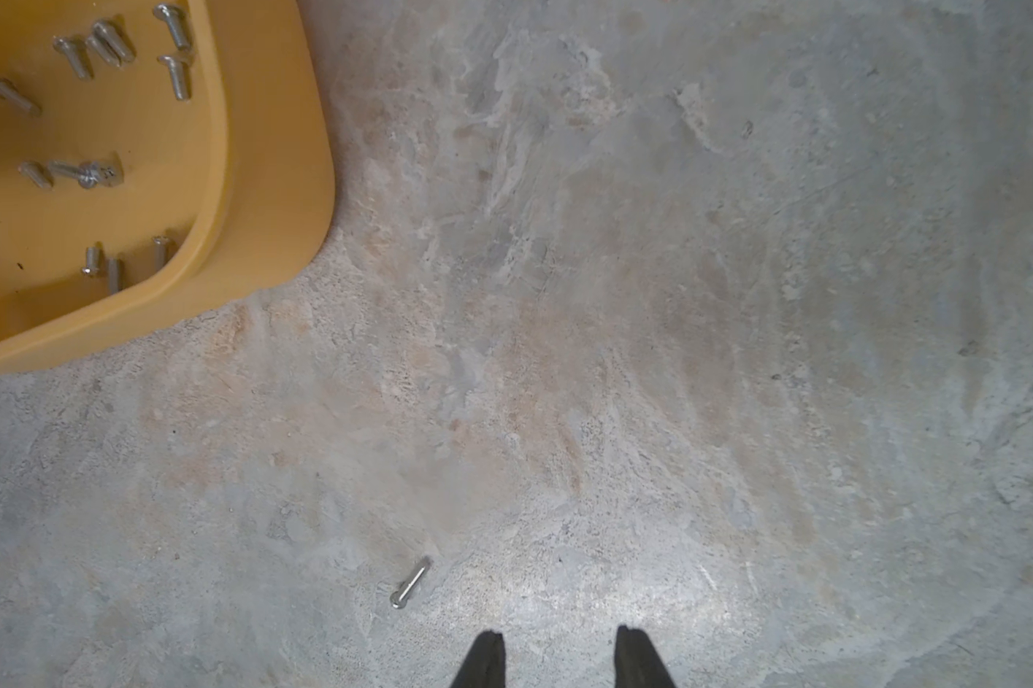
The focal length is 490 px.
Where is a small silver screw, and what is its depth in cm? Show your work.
Position in the image: (402, 593)
Edges: (393, 606), (430, 560)
Size in pixels = √((430 - 393)² + (606 - 560)²) = 59 px
Actual size ≈ 2.5 cm
Distance = focal length · actual size / size in pixels = 490 · 2.5 / 59 = 20.8 cm
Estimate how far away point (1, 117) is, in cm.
26.1
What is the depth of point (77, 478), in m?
0.28
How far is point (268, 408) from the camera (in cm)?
23.5
